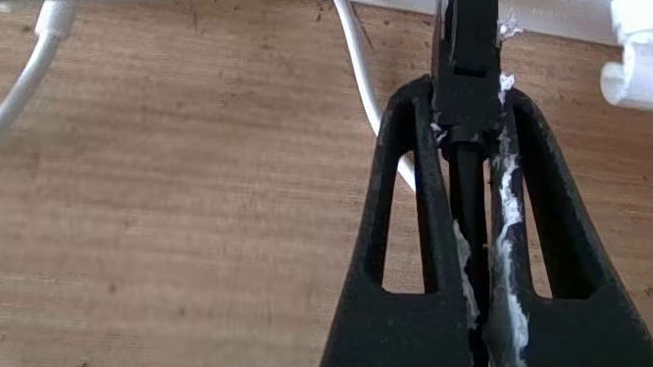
does the spot at pixel 429,95 sit closer to the lens than the spot at pixel 23,161 does
Write 1 for yes and 0 for no. 1
distance from camera to the spot at pixel 600,200, in metres? 0.139
Distance from camera to the spot at pixel 64,22: does it exceed 0.16 meters? Write 1 for yes and 0 for no. 0
Quick one: depth of the spot at pixel 359,314, in metres? 0.081
Which lies at a shorter distance from the camera: the spot at pixel 545,153 or the spot at pixel 132,258? spot at pixel 545,153
how far away is the spot at pixel 600,200 from the spot at pixel 359,314
(Unit: metres) 0.083
